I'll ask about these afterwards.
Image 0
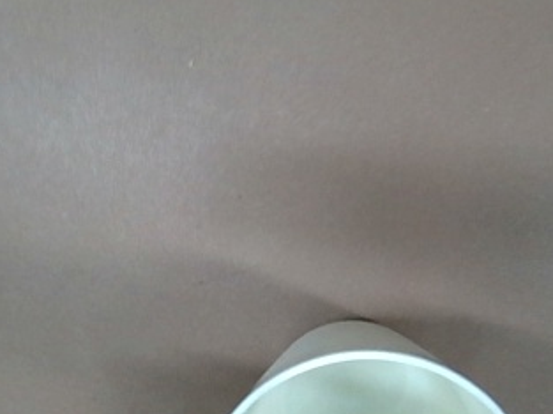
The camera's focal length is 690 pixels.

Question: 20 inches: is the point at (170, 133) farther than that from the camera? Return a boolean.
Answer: False

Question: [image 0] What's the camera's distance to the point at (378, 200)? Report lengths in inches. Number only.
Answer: 9.1

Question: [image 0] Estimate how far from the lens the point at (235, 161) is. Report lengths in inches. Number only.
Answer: 9.2

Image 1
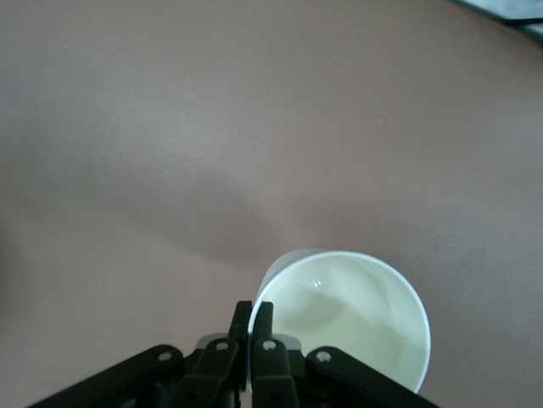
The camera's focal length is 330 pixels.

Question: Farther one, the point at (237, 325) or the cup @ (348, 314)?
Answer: cup @ (348, 314)

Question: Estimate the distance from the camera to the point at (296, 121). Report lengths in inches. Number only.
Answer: 11.6

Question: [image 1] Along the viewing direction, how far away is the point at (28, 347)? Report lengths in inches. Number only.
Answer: 12.9

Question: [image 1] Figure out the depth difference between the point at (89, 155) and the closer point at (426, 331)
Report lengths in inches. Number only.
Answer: 6.6

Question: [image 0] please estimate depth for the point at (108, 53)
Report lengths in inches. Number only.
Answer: 9.2

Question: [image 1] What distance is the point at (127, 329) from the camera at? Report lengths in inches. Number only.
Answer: 12.6

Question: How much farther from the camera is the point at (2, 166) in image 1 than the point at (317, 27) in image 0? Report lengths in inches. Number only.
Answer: 3.4

